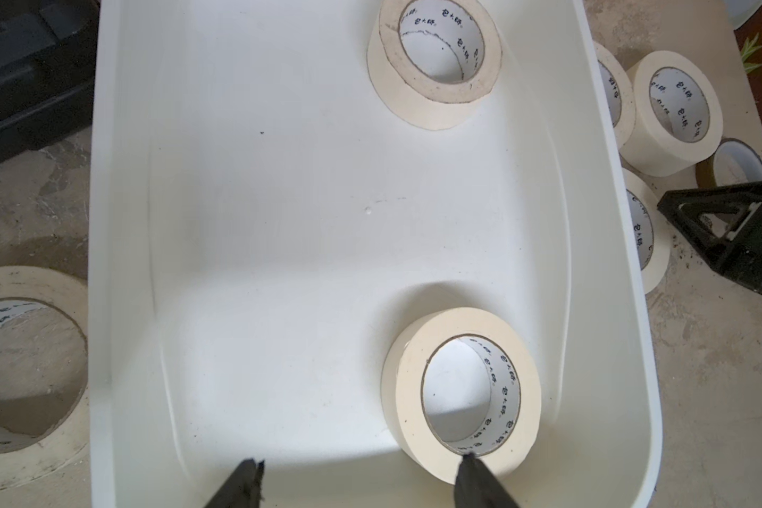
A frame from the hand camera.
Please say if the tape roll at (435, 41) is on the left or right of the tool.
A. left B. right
B

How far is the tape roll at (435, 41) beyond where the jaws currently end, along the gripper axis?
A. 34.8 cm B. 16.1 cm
A

